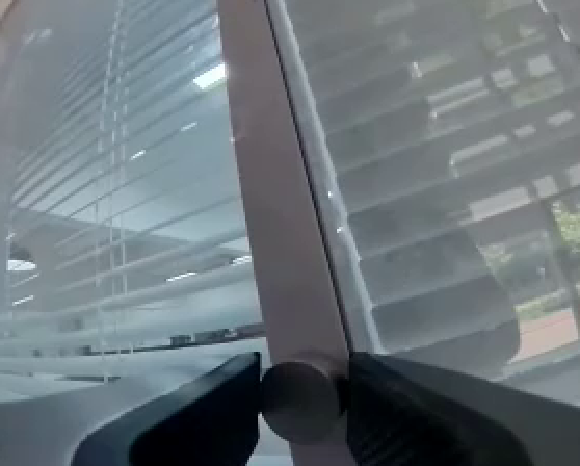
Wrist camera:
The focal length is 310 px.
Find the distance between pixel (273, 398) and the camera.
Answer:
About 10.4cm
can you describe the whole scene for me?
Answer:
a dark two-fingered gripper is closed around a round knob in front of a pinkish-grey upright strip. there's glass with white slatted blinds on both sides of the strip. bright ceiling lights show on the left, and some greenery shows through on the right.
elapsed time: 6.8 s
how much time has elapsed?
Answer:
6.8 seconds
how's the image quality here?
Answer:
it's a bit soft and hazy, with reflections on the glass.
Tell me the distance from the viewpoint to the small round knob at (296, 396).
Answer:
About 10.2cm
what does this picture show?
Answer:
a gripper holding a round knob on an upright strip, with glass and blinds on either side.
